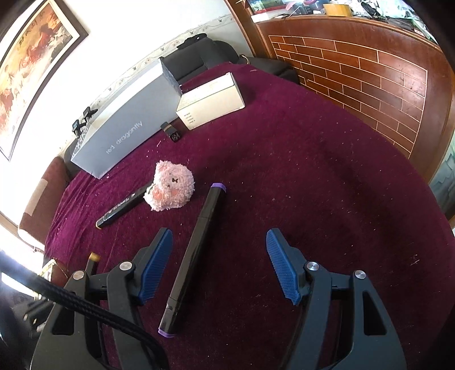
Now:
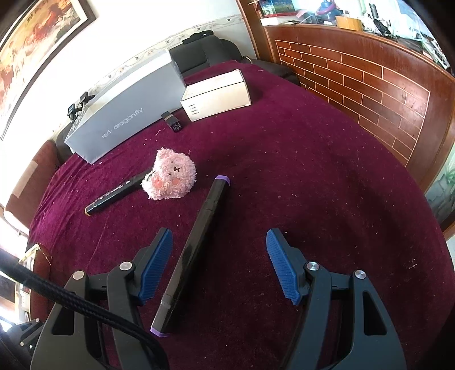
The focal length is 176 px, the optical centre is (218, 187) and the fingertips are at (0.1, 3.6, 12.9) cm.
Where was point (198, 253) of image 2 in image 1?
[198, 258]
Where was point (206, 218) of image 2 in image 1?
[203, 225]
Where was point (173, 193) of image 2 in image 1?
[173, 203]
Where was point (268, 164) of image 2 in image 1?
[263, 167]
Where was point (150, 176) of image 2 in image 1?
[151, 189]
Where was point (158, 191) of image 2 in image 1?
[159, 202]
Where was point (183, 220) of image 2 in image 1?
[185, 228]
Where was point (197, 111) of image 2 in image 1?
[193, 120]
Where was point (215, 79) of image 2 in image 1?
[209, 85]
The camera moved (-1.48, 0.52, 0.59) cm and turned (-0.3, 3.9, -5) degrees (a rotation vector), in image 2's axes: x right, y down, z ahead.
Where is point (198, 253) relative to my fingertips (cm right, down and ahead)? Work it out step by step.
Same point in image 1: (198, 258)
Lens distortion: small
Without the rotation = (198, 258) rotated by (0.3, -3.9, 5) degrees = (180, 255)
Parallax in x = 180 - 198 = -18 px
Pixels from centre = 180 - 218 = -38 px
Depth = (focal length × move right - pixels from centre × move ahead) / parallax = (176 × (-1.48) - (-38) × 0.59) / (-18) = (-260.48 - (-22.42)) / (-18) = -238.06 / (-18) = 13.2 cm
Right of the camera ≈ -1.6 cm
Down from the camera ≈ 5.2 cm
From the fingertips = (right, down, depth) - fingertips = (-1.6, 5.2, 13.2) - (0.1, 3.6, 12.9) = (-1.7, 1.6, 0.3) cm
Between the fingers? maybe
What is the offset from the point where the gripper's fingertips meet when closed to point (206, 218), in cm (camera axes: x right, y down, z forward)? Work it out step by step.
Same point in image 1: (203, 225)
Lens distortion: small
Without the rotation = (203, 225) rotated by (0.3, -3.9, 5) degrees = (188, 222)
Parallax in x = 188 - 206 = -18 px
Pixels from centre = 188 - 218 = -30 px
Depth = (focal length × move right - pixels from centre × move ahead) / parallax = (176 × (-1.48) - (-30) × 0.59) / (-18) = (-260.48 - (-17.7)) / (-18) = -242.78 / (-18) = 13.5 cm
Right of the camera = (x - centre x) × depth / focal length = (206 - 218) × 13.5 / 176 = -0.9 cm
Down from the camera = (y - centre y) × depth / focal length = (218 - 187) × 13.5 / 176 = 2.4 cm
From the fingertips = (right, down, depth) - fingertips = (-0.9, 2.4, 13.5) - (0.1, 3.6, 12.9) = (-1.0, -1.2, 0.6) cm
Between the fingers? maybe
